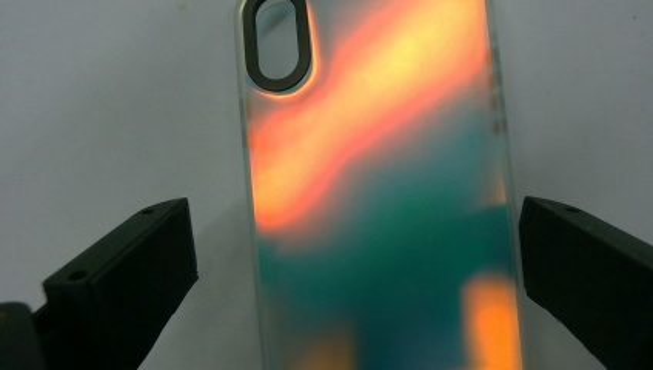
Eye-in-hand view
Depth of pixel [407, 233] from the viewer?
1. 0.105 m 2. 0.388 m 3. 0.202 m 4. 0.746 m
1
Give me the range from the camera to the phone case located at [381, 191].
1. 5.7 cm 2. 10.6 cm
2
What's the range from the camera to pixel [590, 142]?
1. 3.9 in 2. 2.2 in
1
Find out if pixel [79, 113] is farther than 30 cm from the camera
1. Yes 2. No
2
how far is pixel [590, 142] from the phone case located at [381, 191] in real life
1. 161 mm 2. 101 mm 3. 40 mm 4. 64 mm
4
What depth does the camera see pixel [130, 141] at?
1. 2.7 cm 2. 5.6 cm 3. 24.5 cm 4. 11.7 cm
4
